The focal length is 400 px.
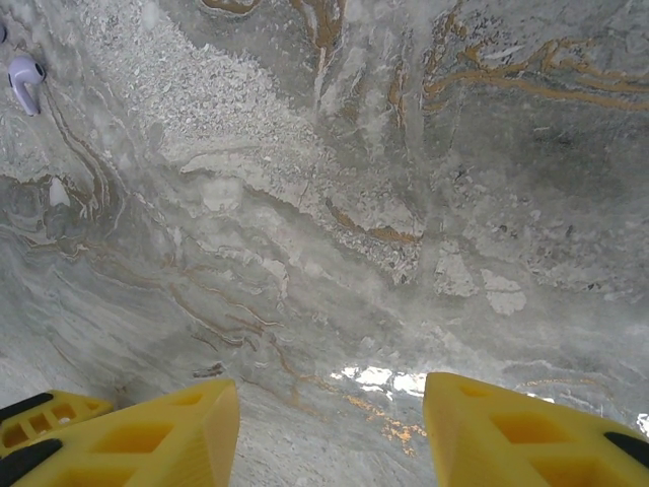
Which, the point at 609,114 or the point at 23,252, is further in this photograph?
the point at 23,252

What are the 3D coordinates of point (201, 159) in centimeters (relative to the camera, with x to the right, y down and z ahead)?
(-5.8, -3.9, 18.5)

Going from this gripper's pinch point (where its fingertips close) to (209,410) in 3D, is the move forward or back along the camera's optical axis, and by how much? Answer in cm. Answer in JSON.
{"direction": "back", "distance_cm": 1.9}

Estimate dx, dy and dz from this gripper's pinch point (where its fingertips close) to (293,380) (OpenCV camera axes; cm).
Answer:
(-1.6, 2.7, 8.6)

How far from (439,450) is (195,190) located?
15.4cm

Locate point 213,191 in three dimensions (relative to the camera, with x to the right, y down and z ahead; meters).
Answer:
(-0.052, -0.025, 0.184)

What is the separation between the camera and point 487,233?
131 millimetres

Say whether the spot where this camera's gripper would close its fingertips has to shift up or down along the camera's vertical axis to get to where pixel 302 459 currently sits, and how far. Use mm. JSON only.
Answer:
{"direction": "down", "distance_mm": 65}

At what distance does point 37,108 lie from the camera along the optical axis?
0.238 meters

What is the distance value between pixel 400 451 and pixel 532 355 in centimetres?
6.7

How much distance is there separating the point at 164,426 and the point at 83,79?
0.218 m

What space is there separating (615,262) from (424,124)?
72mm

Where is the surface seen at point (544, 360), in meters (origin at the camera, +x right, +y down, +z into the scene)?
(0.072, 0.038, 0.129)

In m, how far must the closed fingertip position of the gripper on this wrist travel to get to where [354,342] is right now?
0.069

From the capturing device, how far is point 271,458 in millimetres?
193

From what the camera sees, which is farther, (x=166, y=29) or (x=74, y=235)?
(x=74, y=235)

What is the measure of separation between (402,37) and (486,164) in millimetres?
52

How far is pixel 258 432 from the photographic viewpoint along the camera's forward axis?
0.639ft

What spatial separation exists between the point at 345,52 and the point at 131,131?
12.4 centimetres

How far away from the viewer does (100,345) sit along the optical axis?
248 mm

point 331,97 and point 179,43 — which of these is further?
point 179,43

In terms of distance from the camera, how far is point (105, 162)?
0.218 m

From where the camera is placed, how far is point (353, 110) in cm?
14.6

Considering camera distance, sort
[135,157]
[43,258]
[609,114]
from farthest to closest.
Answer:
[43,258], [135,157], [609,114]

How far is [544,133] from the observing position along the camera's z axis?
11.9 cm

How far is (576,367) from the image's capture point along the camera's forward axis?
0.125 metres

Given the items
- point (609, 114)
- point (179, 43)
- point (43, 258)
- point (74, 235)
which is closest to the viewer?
point (609, 114)
